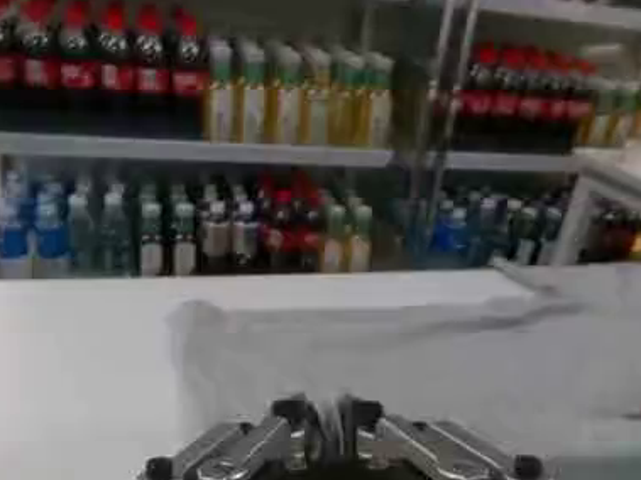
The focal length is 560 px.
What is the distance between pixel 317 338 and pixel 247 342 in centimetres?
5.3

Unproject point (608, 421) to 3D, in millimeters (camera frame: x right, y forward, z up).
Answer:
(189, 369, -120)

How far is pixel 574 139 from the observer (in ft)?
4.94

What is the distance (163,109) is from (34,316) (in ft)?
2.77

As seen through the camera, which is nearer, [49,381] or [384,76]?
[49,381]

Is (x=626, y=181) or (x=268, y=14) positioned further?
(x=268, y=14)

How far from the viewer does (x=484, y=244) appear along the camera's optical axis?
1497 millimetres

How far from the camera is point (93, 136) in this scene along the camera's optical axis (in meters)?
1.10

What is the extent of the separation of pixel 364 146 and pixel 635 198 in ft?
1.88

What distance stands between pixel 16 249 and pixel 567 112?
134.0cm

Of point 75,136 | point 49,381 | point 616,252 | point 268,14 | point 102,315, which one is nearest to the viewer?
point 49,381

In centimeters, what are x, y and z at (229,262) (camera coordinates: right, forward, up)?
(-21.5, 129.9, -5.5)

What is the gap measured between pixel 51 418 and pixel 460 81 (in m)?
1.06

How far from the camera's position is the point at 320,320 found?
1.477ft

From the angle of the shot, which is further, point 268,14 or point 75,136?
point 268,14

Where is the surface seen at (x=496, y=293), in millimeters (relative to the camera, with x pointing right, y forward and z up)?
(168, 542, -52)

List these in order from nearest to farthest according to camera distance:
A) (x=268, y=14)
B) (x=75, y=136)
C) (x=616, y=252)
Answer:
(x=75, y=136) → (x=268, y=14) → (x=616, y=252)

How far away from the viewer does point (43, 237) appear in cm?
113.9

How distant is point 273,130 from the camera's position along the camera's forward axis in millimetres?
1239

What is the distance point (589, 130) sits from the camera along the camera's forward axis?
1.49 meters

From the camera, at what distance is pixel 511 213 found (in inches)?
58.64

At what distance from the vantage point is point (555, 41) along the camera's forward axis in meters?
1.72

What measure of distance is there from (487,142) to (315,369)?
116.6cm
